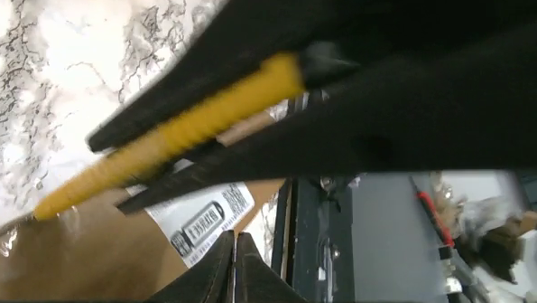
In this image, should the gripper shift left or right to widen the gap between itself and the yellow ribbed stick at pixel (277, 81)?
left

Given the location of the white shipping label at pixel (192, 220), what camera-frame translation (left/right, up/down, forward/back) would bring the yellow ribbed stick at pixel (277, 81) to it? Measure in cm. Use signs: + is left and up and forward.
(3.7, -3.7, 12.0)

